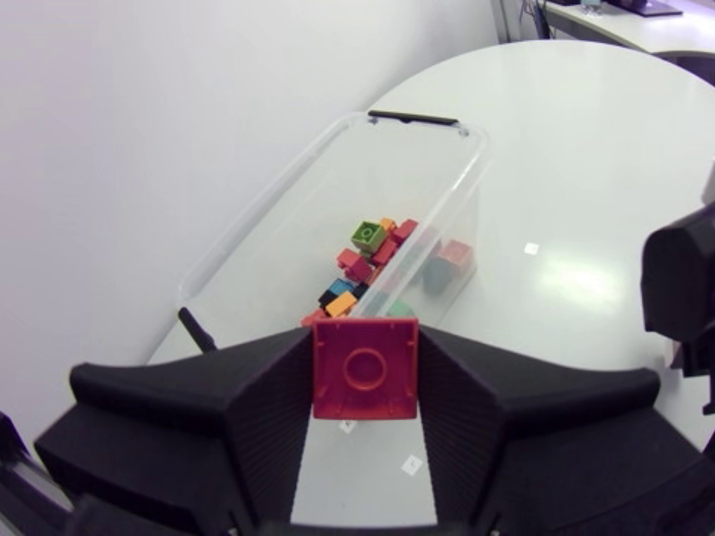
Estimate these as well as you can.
Question: From the camera, how far is the container at (292,209) (mm)? Just the number.
Answer: 352

Question: what is distance between the spot at pixel (270,72) and the container at (292,209)
(Unit: mm) Just the number.
Answer: 351

Question: distance from camera to the spot at pixel (419,387) (mm)? Just the number.
Answer: 95

Question: Does the spot at pixel (452,414) appear deeper in the image than the spot at pixel (601,353)?
Answer: no

Question: Between the spot at pixel (452,414) and the spot at pixel (419,387), what's the distance (mm)? Just the number.
Answer: 30

